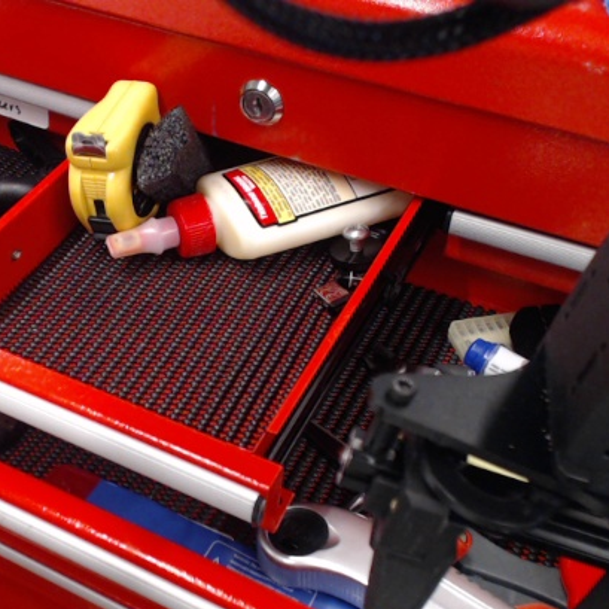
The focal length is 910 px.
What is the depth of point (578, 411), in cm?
17.1
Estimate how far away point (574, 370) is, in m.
0.180
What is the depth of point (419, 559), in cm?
19.3
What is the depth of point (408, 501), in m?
0.184
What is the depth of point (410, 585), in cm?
20.1
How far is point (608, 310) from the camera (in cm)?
17.3
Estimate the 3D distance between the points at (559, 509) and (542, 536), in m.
0.007
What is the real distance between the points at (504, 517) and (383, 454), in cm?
2.9
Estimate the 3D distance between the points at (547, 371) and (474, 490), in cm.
3.1
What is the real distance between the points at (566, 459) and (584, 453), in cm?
0.5
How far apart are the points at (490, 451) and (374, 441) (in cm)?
2.4
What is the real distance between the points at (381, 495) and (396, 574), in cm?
1.8
